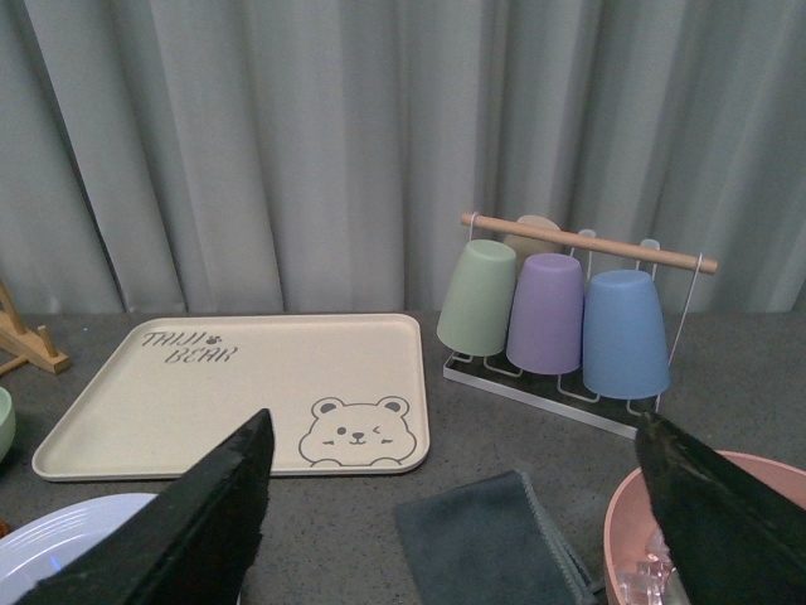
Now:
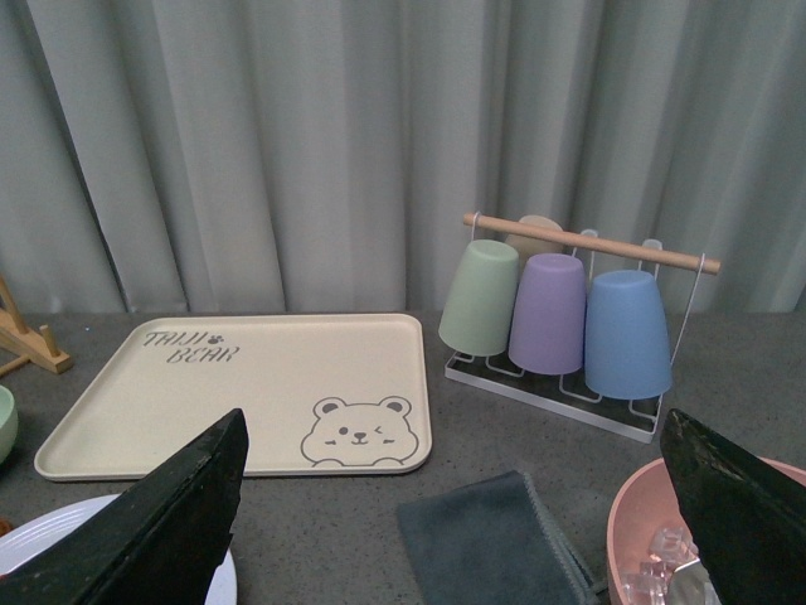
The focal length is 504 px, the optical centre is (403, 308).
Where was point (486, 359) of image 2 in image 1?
[484, 359]
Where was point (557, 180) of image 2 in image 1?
[555, 180]
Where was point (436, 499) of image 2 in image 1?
[434, 499]
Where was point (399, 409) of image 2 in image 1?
[397, 408]
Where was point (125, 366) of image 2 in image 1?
[123, 366]
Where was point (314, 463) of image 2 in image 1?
[312, 463]
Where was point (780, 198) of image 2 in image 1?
[777, 198]
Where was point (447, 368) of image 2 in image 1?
[445, 368]
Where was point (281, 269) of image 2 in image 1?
[279, 269]
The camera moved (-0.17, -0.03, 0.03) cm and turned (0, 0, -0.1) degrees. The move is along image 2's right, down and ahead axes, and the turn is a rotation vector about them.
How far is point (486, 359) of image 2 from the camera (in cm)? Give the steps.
Same point in image 1: (484, 359)
Lens distortion: small
With the camera's turn undone = (484, 359) rotated by (0, 0, 0.1) degrees = (484, 359)
Disparity in x = 484 - 486 = -2 px, too small to triangulate
Estimated depth ≈ 58.7 cm
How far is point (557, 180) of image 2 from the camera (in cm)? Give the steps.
Same point in image 1: (555, 180)
Lens distortion: small
With the camera's turn undone = (555, 180) rotated by (0, 0, 0.1) degrees = (555, 180)
Disparity in x = 555 - 557 = -2 px, too small to triangulate
Estimated depth ≈ 64.3 cm
